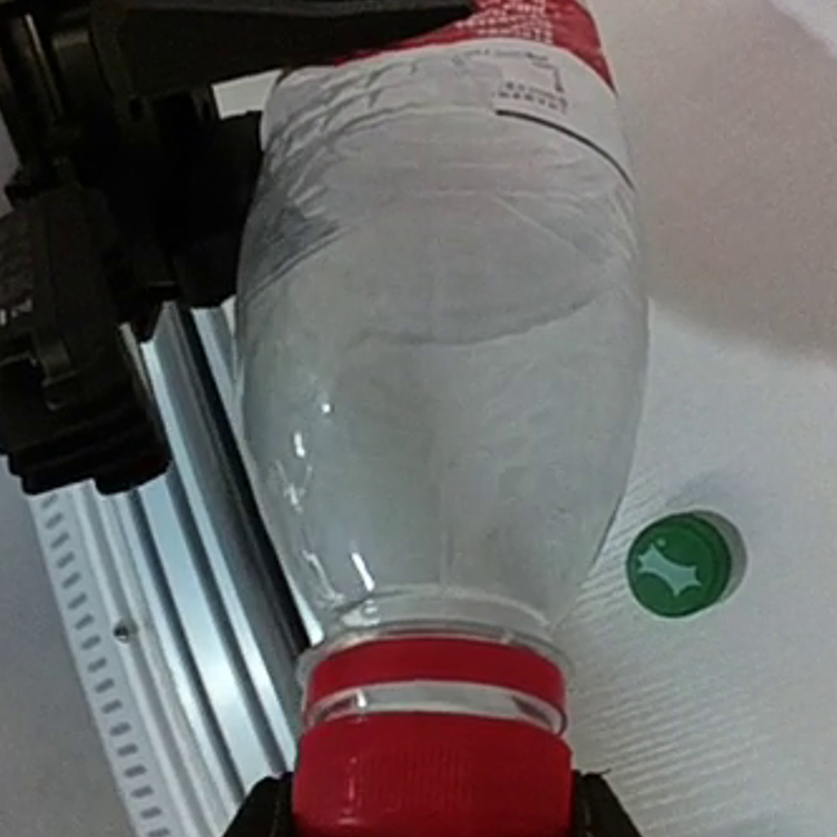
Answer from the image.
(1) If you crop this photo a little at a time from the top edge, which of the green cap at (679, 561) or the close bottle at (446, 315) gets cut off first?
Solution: the close bottle
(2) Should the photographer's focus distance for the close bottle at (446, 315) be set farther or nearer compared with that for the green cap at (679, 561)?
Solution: nearer
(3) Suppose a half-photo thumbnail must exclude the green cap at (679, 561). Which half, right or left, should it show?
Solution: left
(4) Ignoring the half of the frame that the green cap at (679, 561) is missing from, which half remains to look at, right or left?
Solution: right
